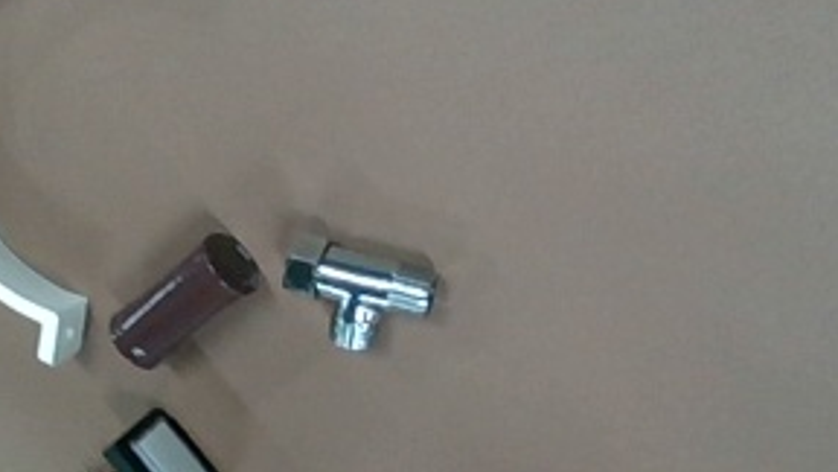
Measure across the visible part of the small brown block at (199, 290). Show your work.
Actual span ≈ 6.7 cm
Endpoints: (126, 356), (246, 250)
Span in pixels = √((246 − 126)² + (356 − 250)²) = 160 px
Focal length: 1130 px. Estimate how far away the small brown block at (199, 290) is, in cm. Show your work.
Depth = focal length × actual span ÷ span in pixels = 1130 × 6.7 ÷ 160 = 47.3 cm
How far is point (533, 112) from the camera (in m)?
0.419
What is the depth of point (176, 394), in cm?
50.0
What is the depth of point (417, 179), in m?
0.439
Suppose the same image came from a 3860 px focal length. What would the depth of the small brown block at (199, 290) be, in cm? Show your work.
Depth = focal length × actual span ÷ span in pixels = 3860 × 6.7 ÷ 160 = 161.6 cm
